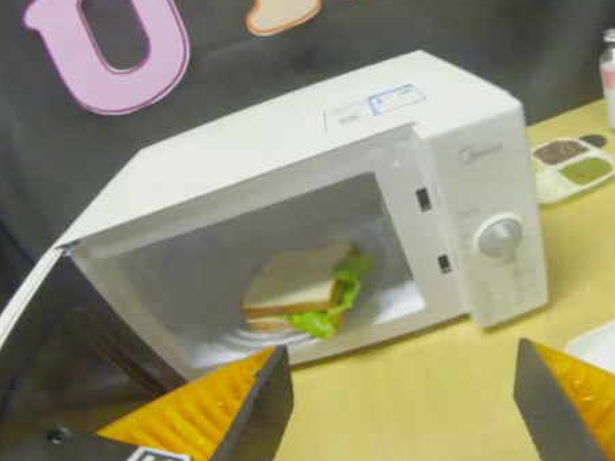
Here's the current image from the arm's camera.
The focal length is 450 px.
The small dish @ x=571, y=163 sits 559 mm from the camera.
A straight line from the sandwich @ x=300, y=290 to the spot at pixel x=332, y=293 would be 38 mm long.
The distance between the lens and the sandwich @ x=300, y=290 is 460 mm.
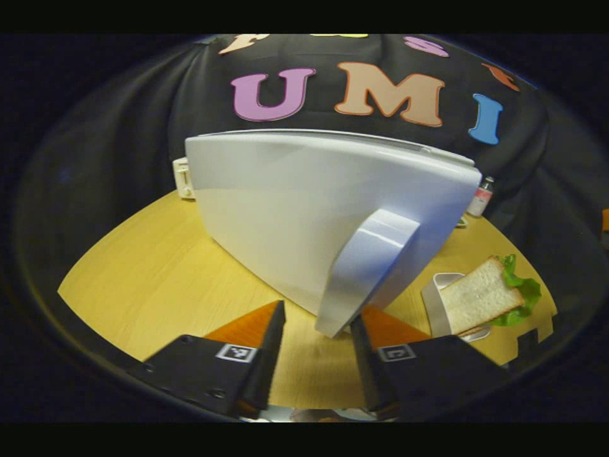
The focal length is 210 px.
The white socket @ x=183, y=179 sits 515 mm from the camera.
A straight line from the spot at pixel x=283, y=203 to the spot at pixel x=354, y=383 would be 227 mm long.
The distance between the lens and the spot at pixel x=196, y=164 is 228 mm.
